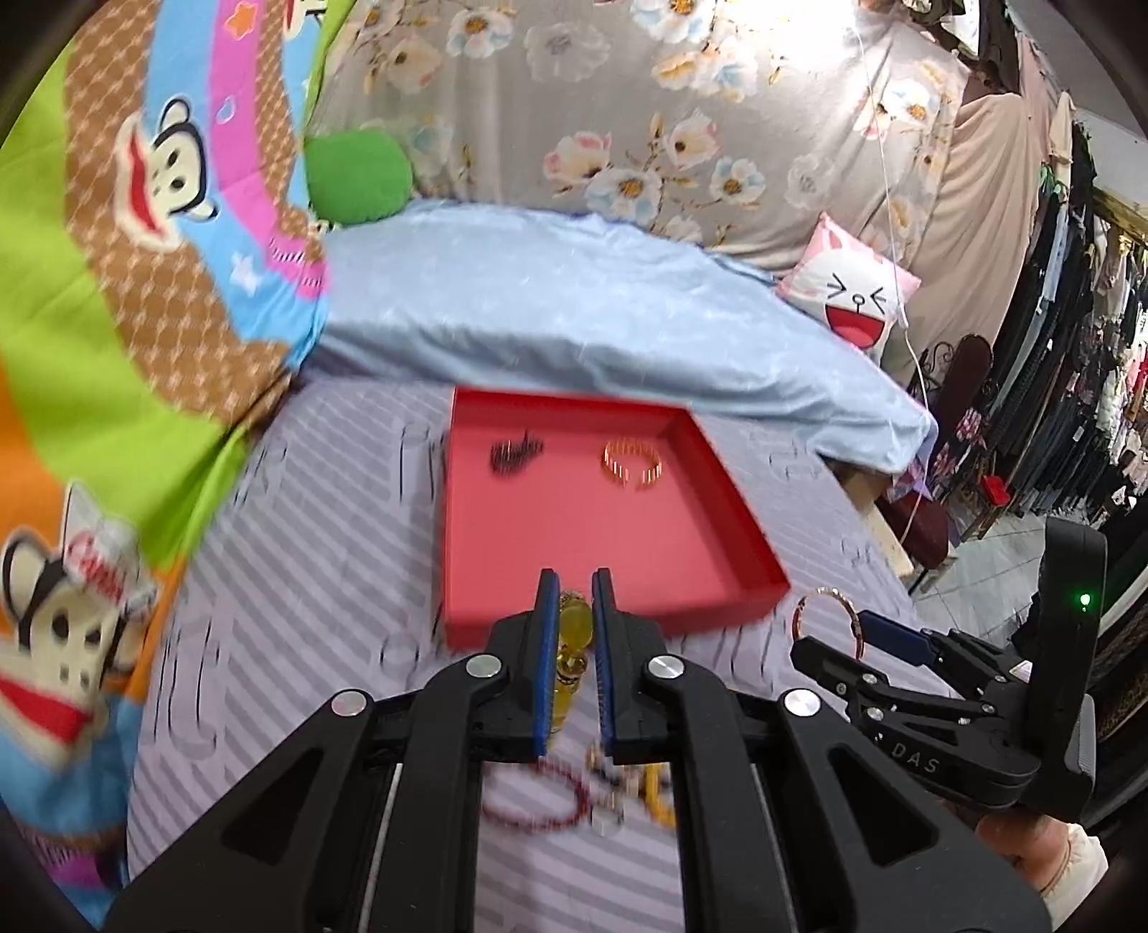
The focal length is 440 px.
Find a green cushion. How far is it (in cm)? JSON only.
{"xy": [360, 179], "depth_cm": 79.5}
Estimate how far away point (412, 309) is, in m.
0.52
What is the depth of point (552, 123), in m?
0.90
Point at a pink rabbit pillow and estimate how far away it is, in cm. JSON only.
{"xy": [847, 286], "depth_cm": 98.7}
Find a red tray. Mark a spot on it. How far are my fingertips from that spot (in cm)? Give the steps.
Where the fingertips would meet: at (573, 581), depth ≈ 13.1 cm
Red tray: at (687, 555), depth ≈ 35.3 cm
Ahead = object depth - fingertip depth = 35.3 - 13.1 = 22.2 cm
Right of the fingertips ≈ 9.5 cm
Down from the fingertips ≈ 3.9 cm
Straight-line distance = √(ahead² + right² + down²) = √(22.2² + 9.5² + 3.9²) = 24.5 cm
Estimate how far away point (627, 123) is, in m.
0.91
